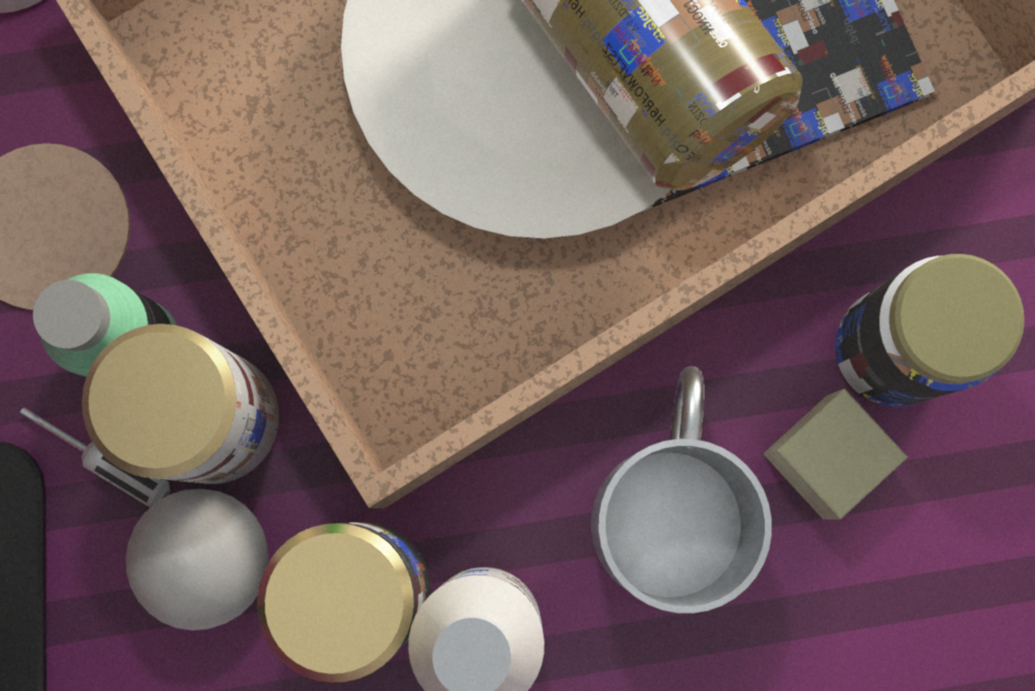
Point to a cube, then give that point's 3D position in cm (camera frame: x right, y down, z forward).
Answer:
[835,455], at (15.1, 5.2, 71.5)

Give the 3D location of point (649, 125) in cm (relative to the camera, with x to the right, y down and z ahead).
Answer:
(5.9, -9.9, 67.8)

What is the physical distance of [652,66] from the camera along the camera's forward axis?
671mm

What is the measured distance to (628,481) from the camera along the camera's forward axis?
0.754m

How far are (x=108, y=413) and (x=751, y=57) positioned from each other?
1.048 ft

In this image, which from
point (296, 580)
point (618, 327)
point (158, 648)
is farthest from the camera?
point (158, 648)

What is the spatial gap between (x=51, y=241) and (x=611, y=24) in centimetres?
30.8

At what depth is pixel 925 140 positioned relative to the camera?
0.700 metres

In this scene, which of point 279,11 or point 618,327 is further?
point 279,11

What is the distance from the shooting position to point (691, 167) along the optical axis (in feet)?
2.269

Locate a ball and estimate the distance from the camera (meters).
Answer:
(196, 559), 0.689 meters

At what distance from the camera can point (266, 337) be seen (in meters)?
0.691

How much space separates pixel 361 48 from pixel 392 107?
3.3 cm

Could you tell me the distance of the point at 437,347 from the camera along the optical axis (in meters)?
0.763

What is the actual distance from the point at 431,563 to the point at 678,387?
151 millimetres

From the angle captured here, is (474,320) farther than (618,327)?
Yes

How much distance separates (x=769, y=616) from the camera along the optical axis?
2.460 ft

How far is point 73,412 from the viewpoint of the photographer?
0.763 meters

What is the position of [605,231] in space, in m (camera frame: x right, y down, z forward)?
(0.045, -0.058, 0.769)
